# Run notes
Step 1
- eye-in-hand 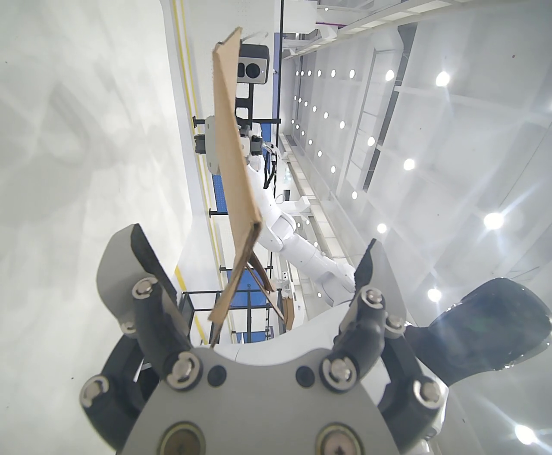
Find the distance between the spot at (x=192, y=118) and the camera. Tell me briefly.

That's 2.64m.

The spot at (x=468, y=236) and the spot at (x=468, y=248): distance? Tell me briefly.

It comes to 0.19m.

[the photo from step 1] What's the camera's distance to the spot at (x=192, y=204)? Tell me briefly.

Around 2.66m.

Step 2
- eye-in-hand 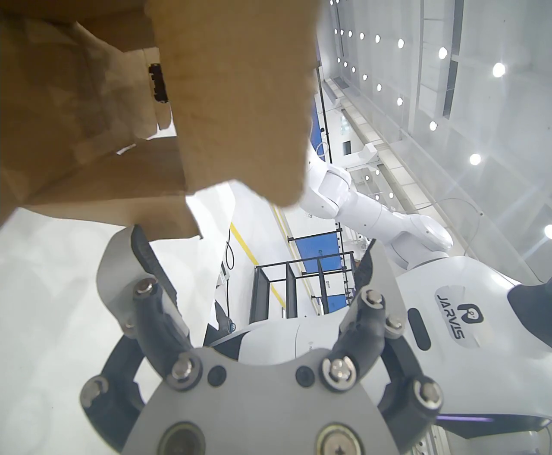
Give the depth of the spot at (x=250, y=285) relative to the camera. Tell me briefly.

Estimated at 2.18m.

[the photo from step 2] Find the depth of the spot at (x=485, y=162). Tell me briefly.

I'd say 3.26m.

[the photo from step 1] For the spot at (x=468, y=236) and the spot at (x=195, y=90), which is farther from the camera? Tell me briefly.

The spot at (x=468, y=236) is more distant.

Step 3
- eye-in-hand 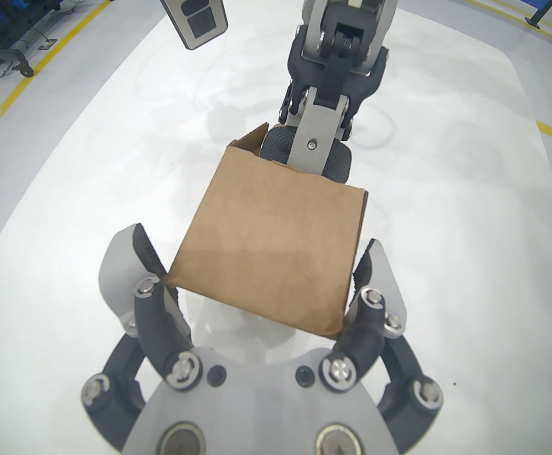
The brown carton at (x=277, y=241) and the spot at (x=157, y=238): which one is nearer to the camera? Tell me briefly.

The closer one is the brown carton at (x=277, y=241).

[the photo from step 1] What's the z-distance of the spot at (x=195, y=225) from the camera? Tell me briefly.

About 2.74m.

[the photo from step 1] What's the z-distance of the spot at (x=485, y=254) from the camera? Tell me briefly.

The depth is 2.93m.

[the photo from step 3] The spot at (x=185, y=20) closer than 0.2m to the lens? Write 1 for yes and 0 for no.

1

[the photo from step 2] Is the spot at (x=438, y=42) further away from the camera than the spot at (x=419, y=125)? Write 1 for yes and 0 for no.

0

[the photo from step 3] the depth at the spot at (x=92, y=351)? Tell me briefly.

0.15m or so.

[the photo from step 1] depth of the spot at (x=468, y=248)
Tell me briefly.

The depth is 3.14m.

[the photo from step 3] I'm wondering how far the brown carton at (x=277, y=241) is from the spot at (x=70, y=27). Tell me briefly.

My estimate is 2.41m.

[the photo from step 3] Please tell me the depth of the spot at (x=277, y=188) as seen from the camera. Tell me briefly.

0.11m from the camera.

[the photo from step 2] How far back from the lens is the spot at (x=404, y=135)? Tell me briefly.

The camera is 4.92m from the spot at (x=404, y=135).

